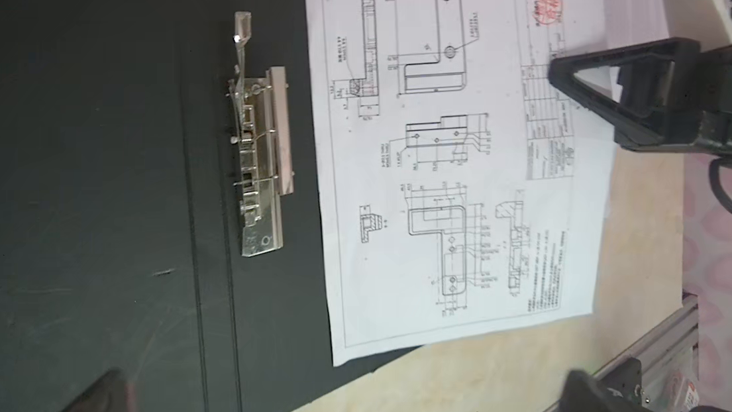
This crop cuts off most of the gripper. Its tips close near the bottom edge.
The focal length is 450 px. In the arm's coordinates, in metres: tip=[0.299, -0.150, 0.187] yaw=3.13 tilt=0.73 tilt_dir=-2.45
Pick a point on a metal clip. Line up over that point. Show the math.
Metal clip: pixel (261, 124)
Going straight down, the gripper lands at: (152, 241)
Gap right in the picture ≈ 0.057 m
Gap up in the picture ≈ 0.059 m
Picture right, in the arm's axes = (cos(yaw), sin(yaw)) = (cos(3.13), sin(3.13)) = (-1.000, 0.012)
Picture up, in the arm's axes = (-sin(yaw), cos(yaw)) = (-0.012, -1.000)
Move = gap right · picture right + gap up · picture up = 0.057 · (-1.000, 0.012) + 0.059 · (-0.012, -1.000) = (-0.058, -0.058) m
Goal = tip + move = (0.299, -0.150) + (-0.058, -0.058) = (0.241, -0.208) m
Length of the move = √((-0.058)² + (-0.058)²) = 0.082 m
Lined up already (within 0.02 m)? 0.082 ≥ 0.02, so no
